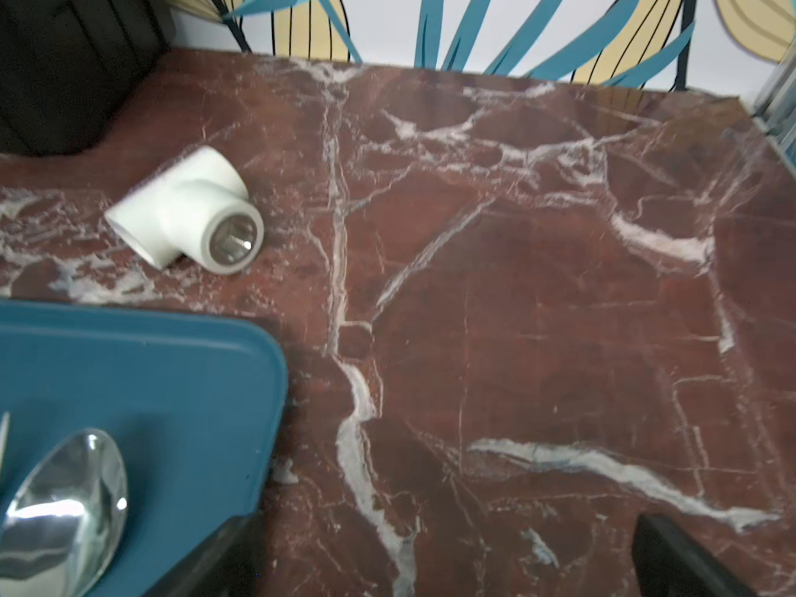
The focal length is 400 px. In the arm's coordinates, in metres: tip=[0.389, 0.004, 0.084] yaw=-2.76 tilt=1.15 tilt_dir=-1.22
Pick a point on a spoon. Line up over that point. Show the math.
Spoon: at (65, 516)
Where the gripper would land: (434, 579)
Offset right in the picture ≈ -0.124 m
Offset up in the picture ≈ 0.012 m
Picture right, in the arm's axes = (cos(yaw), sin(yaw)) = (cos(-2.76), sin(-2.76)) = (-0.928, -0.372)
Picture up, in the arm's axes = (-sin(yaw), cos(yaw)) = (0.372, -0.928)
Move = offset right · picture right + offset up · picture up = -0.124 · (-0.928, -0.372) + 0.012 · (0.372, -0.928) = (0.120, 0.035) m
New position = tip + move = (0.389, 0.004) + (0.120, 0.035) = (0.509, 0.039) m
Distance to move = √(0.120² + 0.035²) = 0.125 m
Lined up already (within 0.02 m)? 0.125 ≥ 0.02, so no
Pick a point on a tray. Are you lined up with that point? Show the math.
Tray: at (175, 380)
Where the gripper would land: (434, 579)
Offset right in the picture ≈ -0.119 m
Offset up in the picture ≈ 0.068 m
Picture right, in the arm's axes = (cos(yaw), sin(yaw)) = (cos(-2.76), sin(-2.76)) = (-0.928, -0.372)
Picture up, in the arm's axes = (-sin(yaw), cos(yaw)) = (0.372, -0.928)
Move = offset right · picture right + offset up · picture up = -0.119 · (-0.928, -0.372) + 0.068 · (0.372, -0.928) = (0.136, -0.019) m
New position = tip + move = (0.389, 0.004) + (0.136, -0.019) = (0.525, -0.015) m
Distance to move = √(0.136² + (-0.019)²) = 0.137 m
Lined up (within 0.02 m)? 0.137 ≥ 0.02, so no
